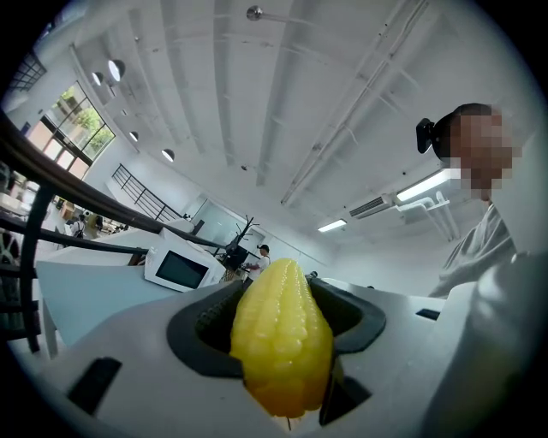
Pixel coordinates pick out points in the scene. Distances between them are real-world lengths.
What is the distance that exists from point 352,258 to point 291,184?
3.125 m

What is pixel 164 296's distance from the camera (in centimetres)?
46.7

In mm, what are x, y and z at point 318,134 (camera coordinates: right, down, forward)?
(749, -1449, 1960)

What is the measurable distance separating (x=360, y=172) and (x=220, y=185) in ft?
15.293

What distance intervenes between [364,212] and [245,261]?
2801 millimetres

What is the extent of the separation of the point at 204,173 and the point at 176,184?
123.8 cm

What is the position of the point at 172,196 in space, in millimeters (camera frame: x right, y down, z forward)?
(-4084, -863, 4308)

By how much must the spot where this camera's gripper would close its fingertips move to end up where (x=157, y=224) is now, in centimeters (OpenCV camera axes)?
(-77.9, -1.1, 56.7)

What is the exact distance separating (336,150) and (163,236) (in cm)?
273.9

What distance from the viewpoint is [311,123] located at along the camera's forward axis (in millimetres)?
2039

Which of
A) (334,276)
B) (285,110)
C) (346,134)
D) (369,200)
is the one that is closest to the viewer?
(346,134)

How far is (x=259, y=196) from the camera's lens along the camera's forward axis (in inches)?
194.53

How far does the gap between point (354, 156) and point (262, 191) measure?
11.636 ft

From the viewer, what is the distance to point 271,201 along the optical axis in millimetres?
4960

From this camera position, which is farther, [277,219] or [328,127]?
[277,219]

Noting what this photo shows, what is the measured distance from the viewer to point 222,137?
3.436m

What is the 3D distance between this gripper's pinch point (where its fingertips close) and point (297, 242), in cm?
473.7

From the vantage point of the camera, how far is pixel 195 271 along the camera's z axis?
66.0 centimetres

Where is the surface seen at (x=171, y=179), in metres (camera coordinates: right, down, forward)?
(-4.355, -1.632, 4.456)

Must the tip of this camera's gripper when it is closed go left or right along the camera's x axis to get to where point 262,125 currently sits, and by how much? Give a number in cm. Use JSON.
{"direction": "left", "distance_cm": 29.1}

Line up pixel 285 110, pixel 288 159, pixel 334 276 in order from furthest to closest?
pixel 334 276 → pixel 288 159 → pixel 285 110

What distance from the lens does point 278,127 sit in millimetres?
2467

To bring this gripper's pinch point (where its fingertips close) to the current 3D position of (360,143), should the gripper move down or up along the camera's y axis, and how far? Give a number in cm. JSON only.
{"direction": "up", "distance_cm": 131.4}

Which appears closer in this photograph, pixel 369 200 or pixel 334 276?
pixel 369 200

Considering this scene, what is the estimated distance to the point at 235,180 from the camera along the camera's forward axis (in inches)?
194.80

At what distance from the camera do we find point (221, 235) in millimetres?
5588

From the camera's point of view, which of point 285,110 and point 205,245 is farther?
point 285,110
